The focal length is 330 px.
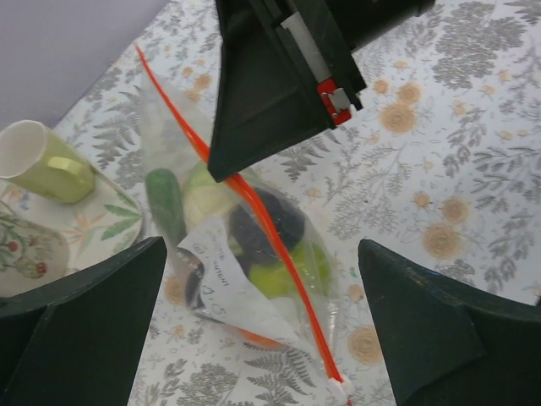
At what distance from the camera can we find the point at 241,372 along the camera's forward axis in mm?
381

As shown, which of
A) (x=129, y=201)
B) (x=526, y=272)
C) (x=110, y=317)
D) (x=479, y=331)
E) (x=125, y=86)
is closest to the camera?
(x=479, y=331)

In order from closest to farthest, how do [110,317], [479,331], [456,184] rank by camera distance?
[479,331]
[110,317]
[456,184]

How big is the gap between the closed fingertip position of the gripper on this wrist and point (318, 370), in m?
0.279

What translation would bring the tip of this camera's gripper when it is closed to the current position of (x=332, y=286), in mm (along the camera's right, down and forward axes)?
(82, 76, 240)

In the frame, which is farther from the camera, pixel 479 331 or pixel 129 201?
pixel 129 201

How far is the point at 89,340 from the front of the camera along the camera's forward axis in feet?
0.283

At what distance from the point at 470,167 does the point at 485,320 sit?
40.5 cm

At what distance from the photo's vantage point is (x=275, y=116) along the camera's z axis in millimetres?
169

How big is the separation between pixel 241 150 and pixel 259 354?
0.932 feet

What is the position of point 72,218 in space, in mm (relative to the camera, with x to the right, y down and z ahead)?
(-284, 19, 487)

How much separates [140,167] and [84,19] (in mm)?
262

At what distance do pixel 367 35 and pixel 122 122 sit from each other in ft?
1.572

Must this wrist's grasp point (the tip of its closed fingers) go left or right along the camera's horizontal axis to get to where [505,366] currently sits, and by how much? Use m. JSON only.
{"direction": "right", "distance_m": 0.046}

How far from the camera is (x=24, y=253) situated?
395 millimetres

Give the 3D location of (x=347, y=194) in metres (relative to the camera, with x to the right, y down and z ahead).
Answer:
(0.106, -0.015, 0.423)

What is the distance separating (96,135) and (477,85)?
567 mm

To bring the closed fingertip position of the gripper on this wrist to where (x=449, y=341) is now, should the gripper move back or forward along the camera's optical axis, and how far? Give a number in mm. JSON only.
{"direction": "back", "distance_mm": 72}

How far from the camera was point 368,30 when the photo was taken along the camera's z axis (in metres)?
0.145

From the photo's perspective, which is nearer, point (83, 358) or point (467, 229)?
point (83, 358)

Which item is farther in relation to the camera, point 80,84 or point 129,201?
point 80,84

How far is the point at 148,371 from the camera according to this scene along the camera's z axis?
402 mm

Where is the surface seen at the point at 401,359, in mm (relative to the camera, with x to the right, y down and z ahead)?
(43, 48, 103)

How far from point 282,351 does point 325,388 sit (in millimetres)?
60

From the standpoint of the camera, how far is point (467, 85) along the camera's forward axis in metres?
0.438

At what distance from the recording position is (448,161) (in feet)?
1.348

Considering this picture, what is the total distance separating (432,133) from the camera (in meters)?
0.427
